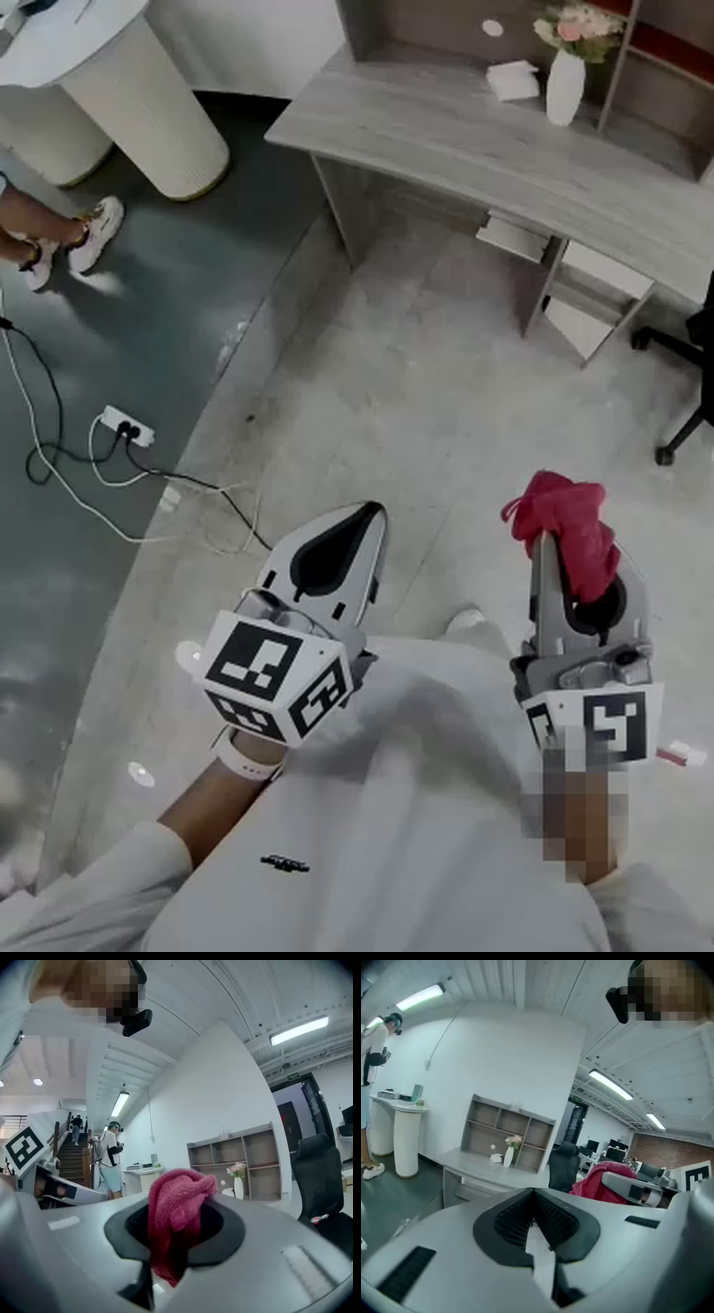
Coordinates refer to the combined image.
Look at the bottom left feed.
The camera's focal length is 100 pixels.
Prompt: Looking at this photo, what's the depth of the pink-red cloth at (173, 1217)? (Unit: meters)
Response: approximately 0.069 meters

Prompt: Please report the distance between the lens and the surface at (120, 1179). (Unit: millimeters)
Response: approximately 1443 millimeters

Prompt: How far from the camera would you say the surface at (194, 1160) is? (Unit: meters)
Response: approximately 1.238 meters

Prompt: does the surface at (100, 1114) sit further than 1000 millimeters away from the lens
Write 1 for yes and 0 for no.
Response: 1

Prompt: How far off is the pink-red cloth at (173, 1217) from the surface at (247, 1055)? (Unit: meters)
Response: approximately 1.390 meters

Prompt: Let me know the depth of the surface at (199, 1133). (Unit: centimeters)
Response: approximately 127.0 centimeters

